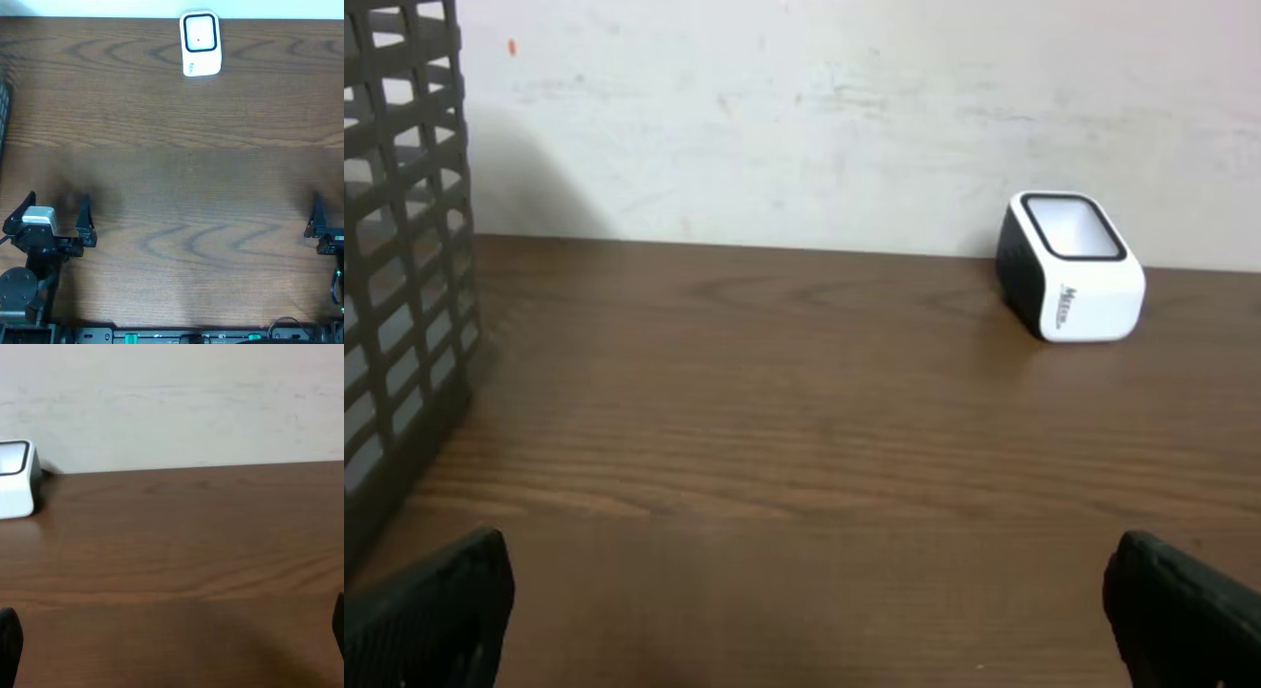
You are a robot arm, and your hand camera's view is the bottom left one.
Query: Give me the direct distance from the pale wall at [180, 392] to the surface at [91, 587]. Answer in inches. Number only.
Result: 14.6
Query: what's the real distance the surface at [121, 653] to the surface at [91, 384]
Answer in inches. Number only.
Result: 17.3
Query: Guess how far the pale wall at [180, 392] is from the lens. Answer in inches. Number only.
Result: 21.3
